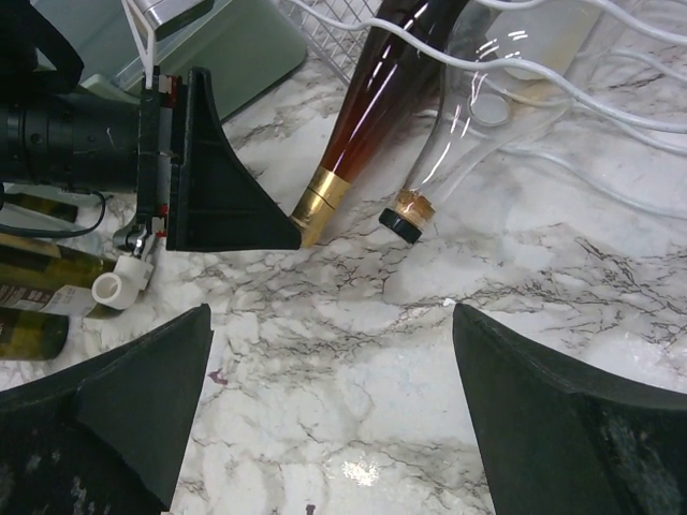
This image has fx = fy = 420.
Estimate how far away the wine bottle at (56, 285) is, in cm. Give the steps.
Physical span ~ 7.3 cm
Opposite edges: (53, 314), (61, 245)
Span in the image = sqrt((61 - 53)**2 + (314 - 245)**2) = 69 px
Distance from the camera = focal length * physical span / span in the image = 420 * 7.3 / 69 = 44.4 cm
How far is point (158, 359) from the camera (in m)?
0.11
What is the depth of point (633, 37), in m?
0.28
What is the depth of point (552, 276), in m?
0.27
